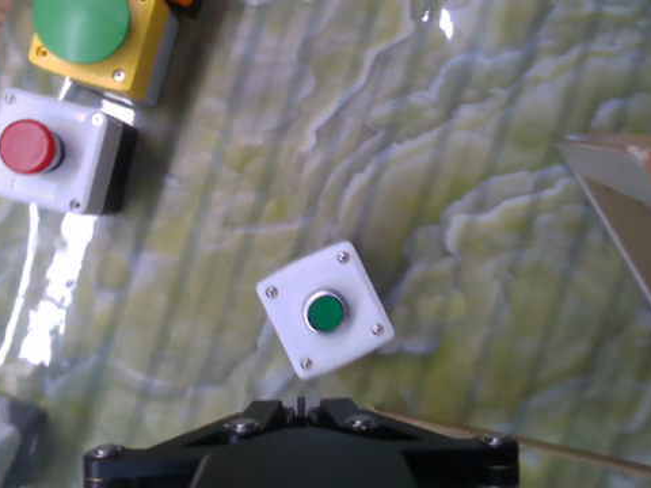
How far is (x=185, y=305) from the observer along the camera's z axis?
0.471 m

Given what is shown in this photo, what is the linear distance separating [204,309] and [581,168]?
0.939ft

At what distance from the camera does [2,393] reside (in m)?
0.471

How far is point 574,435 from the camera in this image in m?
0.474

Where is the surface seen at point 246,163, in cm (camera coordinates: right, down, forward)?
(-6.1, -6.2, 46.6)

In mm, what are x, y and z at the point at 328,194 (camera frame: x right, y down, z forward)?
(3, -38, 467)

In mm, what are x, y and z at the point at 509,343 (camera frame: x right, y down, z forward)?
(140, 76, 471)

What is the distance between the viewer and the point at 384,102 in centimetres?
46.4

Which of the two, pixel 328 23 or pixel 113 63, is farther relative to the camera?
pixel 328 23

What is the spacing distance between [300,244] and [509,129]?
0.590 ft

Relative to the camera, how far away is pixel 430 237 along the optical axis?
468 millimetres

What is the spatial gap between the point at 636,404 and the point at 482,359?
0.121m

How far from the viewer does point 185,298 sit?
471 millimetres

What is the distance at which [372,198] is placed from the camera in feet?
1.532

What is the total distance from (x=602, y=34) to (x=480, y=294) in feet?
0.701

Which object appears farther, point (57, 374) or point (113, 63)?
point (57, 374)

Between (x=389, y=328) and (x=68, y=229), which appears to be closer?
(x=389, y=328)

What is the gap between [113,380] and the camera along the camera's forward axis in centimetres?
47.3

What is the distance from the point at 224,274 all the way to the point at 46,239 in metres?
0.139

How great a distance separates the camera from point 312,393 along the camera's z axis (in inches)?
18.63

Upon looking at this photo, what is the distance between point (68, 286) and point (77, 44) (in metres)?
0.187
